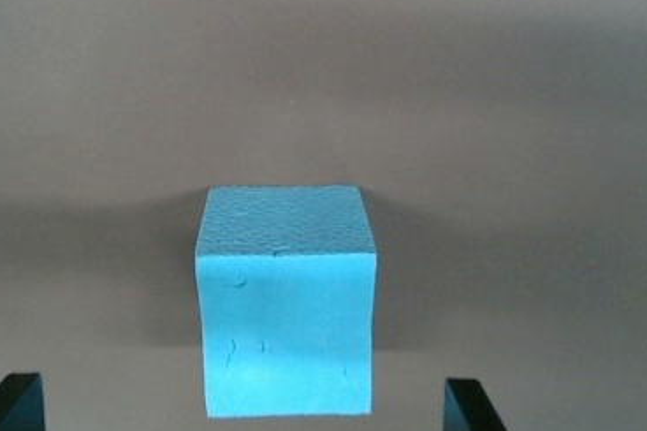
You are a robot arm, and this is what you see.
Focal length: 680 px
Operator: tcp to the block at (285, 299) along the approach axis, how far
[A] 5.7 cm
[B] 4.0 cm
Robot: A
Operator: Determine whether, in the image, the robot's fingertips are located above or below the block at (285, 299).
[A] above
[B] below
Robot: B
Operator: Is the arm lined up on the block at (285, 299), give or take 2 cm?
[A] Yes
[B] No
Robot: A
